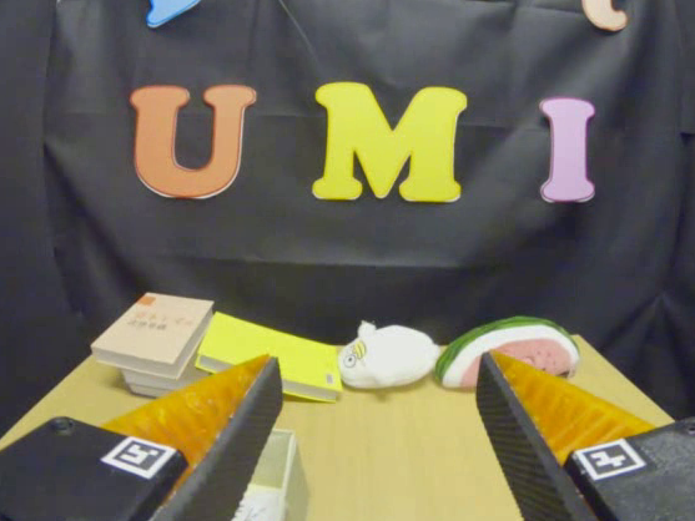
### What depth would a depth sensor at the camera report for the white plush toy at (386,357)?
That's 708 millimetres.

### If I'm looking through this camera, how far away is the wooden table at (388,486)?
The wooden table at (388,486) sits about 478 millimetres away.

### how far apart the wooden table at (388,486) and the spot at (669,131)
The distance is about 1266 millimetres.

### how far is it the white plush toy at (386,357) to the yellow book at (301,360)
Best guess: 155 millimetres.

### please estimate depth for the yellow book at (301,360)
726 millimetres, roughly.

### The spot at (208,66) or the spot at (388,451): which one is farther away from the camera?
The spot at (208,66) is the more distant one.

